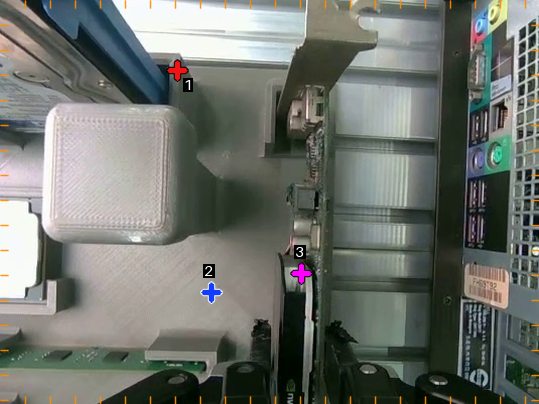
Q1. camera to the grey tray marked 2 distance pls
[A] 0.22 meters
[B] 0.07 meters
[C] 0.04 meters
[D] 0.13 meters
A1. A

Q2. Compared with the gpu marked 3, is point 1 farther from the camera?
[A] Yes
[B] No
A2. A

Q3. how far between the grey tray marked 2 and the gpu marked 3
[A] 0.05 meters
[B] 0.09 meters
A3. B

